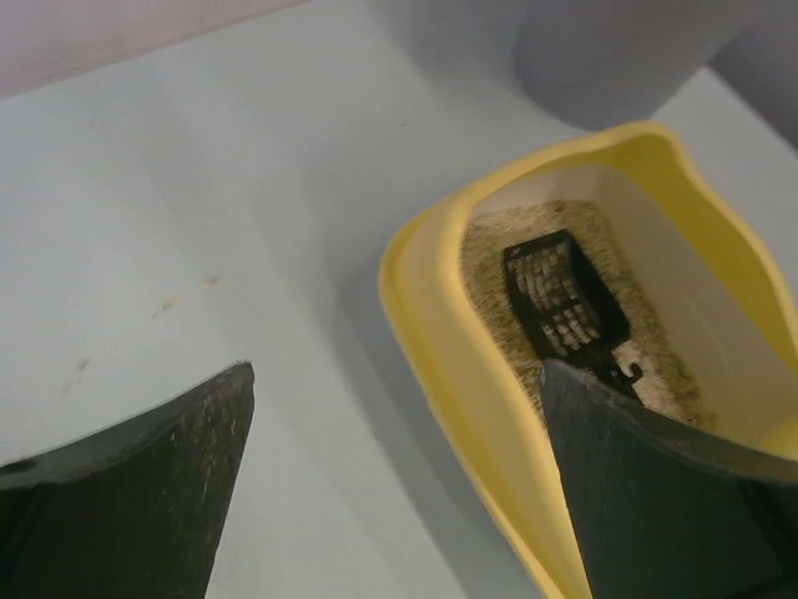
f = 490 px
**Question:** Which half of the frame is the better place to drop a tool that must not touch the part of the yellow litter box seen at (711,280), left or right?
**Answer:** left

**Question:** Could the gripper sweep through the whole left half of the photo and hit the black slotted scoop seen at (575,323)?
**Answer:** no

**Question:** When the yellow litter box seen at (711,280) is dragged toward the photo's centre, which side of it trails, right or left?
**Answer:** right

